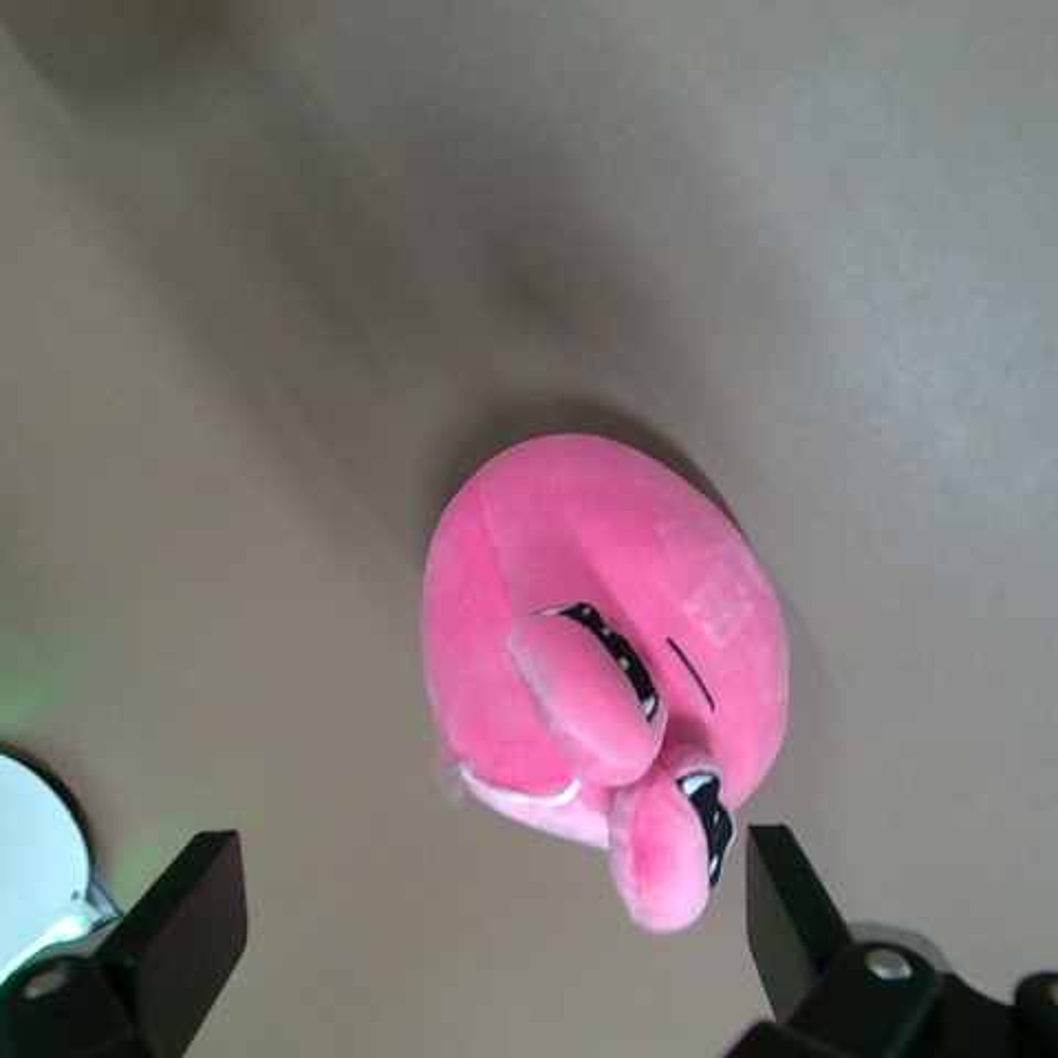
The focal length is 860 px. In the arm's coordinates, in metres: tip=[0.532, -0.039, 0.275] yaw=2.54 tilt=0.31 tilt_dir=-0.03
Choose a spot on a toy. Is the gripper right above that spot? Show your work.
Toy: at (605, 664)
Going straight down, the gripper lands at: (633, 576)
Gap right in the image ≈ 0.001 m
Gap up in the image ≈ -0.007 m
Image right, in the arm's axes = (cos(yaw), sin(yaw)) = (cos(2.54), sin(2.54)) = (-0.824, 0.566)
Image up, in the arm's axes = (-sin(yaw), cos(yaw)) = (-0.566, -0.824)
Move = gap right × image right + gap up × image up = 0.001 × (-0.824, 0.566) + (-0.007) × (-0.566, -0.824) = (0.003, 0.006) m
New position = tip + move = (0.532, -0.039) + (0.003, 0.006) = (0.535, -0.033) m
Distance to move = √(0.003² + 0.006²) = 0.007 m
Lined up (within 0.02 m)? 0.007 < 0.02, so yes
